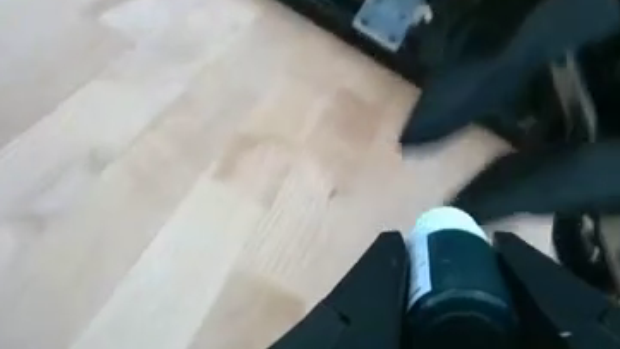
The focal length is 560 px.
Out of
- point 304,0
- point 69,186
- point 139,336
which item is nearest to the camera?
point 139,336

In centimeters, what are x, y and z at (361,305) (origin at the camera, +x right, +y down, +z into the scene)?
(0.7, 1.8, 7.5)

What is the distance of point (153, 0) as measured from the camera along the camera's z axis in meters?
0.457

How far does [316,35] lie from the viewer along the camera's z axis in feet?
1.719

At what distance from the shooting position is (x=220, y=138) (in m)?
0.393

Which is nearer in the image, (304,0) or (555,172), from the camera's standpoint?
(555,172)

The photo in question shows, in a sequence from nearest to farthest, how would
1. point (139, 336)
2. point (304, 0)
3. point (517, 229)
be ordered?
point (139, 336), point (517, 229), point (304, 0)

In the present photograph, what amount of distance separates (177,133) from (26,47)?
106mm

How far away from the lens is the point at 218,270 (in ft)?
1.078

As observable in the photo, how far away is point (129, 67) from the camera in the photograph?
15.77 inches

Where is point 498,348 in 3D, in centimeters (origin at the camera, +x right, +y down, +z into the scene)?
(2.7, 2.5, 7.7)

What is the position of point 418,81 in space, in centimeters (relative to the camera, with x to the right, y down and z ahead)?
(10.7, -9.1, 53.5)

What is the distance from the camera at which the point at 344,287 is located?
81mm

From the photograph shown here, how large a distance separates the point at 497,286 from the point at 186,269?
0.852 ft

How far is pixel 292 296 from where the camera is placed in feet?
1.102

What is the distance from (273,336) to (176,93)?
18.4 centimetres

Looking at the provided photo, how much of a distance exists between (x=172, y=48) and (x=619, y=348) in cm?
41.2

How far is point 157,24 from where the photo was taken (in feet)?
1.446

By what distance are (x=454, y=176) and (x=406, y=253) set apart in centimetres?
38.8

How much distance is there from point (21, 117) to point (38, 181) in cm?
4.6

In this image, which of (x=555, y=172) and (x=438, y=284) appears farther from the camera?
(x=555, y=172)

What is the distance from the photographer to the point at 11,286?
0.926ft

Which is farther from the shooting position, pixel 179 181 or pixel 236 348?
pixel 179 181
